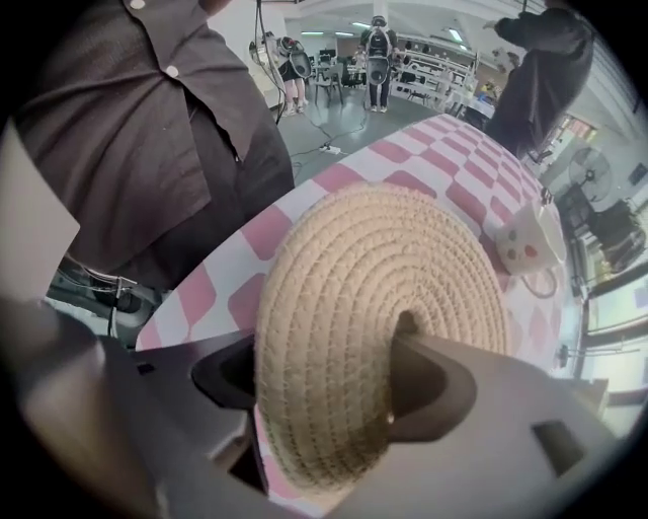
The surface at (435, 182) lies at a distance from the surface at (324, 156) of about 1.658 metres.
The extra depth of the surface at (354, 159) over the surface at (258, 287) is 0.081 metres.
From where the picture was taken, the surface at (276, 236) is about 0.196 metres away.
Along the camera's viewing axis, the surface at (399, 166) is 0.238 metres out.
The Euclidean distance from the surface at (399, 166) to the surface at (258, 287) measures 0.297 metres.
Measured from the camera, the surface at (324, 156) is 1.528 metres away.
The depth of the surface at (435, 182) is 0.219 metres.
